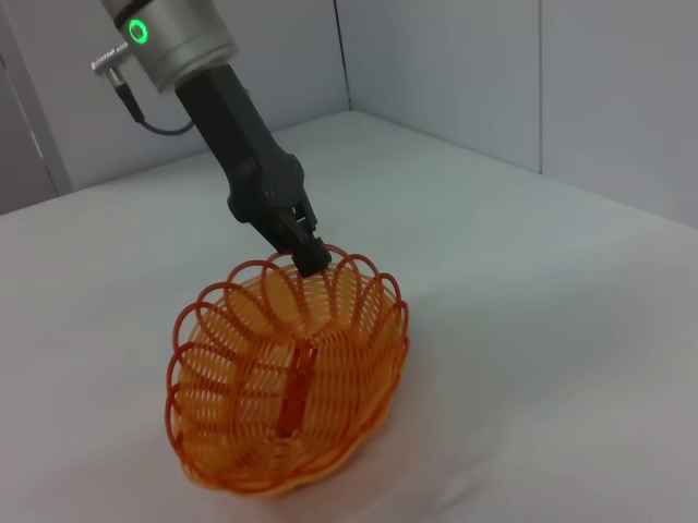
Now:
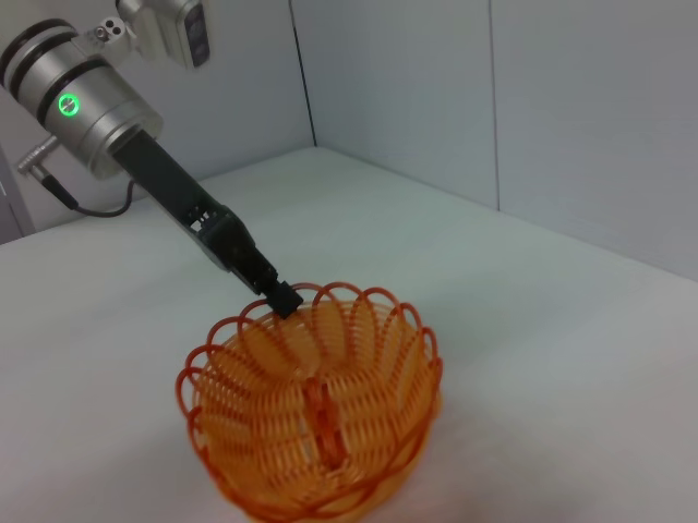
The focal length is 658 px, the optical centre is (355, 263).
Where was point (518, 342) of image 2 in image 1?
[560, 303]
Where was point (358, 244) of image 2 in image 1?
[394, 206]
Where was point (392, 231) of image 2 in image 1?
[429, 193]
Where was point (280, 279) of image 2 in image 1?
[316, 235]
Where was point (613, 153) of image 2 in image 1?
[663, 111]
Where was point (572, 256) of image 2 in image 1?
[615, 219]
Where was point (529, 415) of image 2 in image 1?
[572, 374]
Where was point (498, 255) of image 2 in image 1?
[539, 217]
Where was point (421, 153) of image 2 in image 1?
[459, 114]
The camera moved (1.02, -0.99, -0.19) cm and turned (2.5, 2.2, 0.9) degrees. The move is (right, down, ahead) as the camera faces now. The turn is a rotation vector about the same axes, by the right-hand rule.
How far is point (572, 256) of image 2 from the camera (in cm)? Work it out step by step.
Match in image 1: (615, 219)
Lens distortion: small
Corrected for the turn = (615, 219) rotated by (-2.5, -2.2, -0.9) degrees = (585, 244)
Disparity in x = 585 - 572 = 13 px
Pixels from centre = 585 - 355 = 230 px
Depth = (focal length * move right - pixels from centre * move ahead) / disparity = (658 * 1.02 - 230 * (-0.19)) / 13 = (671.16 - (-43.7)) / 13 = 714.86 / 13 = 55.0 cm
